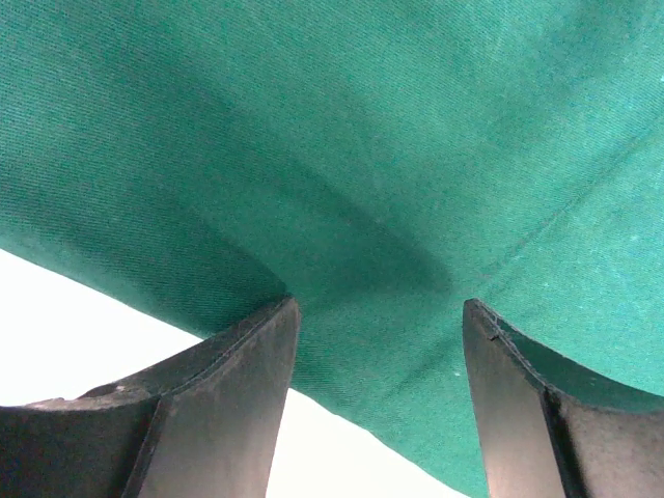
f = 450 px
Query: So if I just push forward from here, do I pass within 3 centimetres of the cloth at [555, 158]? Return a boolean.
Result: false
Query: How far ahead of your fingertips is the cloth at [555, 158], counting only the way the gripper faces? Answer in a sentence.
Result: The axial distance from the jaws to the cloth at [555, 158] is 4.4 centimetres.
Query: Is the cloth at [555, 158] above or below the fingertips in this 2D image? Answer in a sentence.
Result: The cloth at [555, 158] appears above the fingertips in the 2D image.
